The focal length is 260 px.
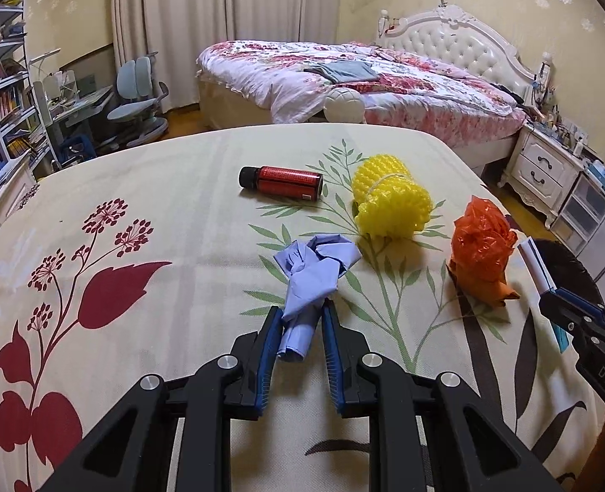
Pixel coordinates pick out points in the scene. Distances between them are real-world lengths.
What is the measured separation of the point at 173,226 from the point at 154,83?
2.413 metres

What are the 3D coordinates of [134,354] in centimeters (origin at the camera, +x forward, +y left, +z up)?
(11.9, 9.9, -6.4)

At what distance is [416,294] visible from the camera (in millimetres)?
155

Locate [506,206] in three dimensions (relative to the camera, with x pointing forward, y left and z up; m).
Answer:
(1.312, -1.360, 0.265)

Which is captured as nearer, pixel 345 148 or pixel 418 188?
pixel 418 188

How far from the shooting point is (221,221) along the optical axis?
19.7 centimetres

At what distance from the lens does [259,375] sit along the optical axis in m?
0.072

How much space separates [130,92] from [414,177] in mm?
2474

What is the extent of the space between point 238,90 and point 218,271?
920mm

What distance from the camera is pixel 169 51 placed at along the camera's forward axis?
1.716 meters

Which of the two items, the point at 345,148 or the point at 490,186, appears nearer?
the point at 345,148

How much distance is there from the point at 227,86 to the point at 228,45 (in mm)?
864

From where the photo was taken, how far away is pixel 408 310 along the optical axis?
0.147 m

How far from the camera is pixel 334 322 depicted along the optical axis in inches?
3.79

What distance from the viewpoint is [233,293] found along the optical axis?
0.152 m

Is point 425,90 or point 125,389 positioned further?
point 425,90

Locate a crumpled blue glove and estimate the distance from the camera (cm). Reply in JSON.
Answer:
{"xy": [314, 269], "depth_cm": 11.9}

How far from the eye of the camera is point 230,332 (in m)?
0.135
